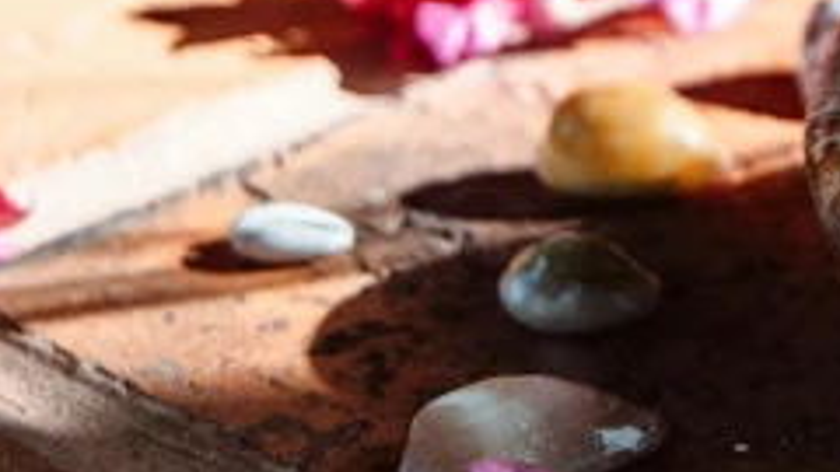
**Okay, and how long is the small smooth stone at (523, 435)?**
3.0 centimeters

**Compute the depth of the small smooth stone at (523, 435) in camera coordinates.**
56.5 centimeters

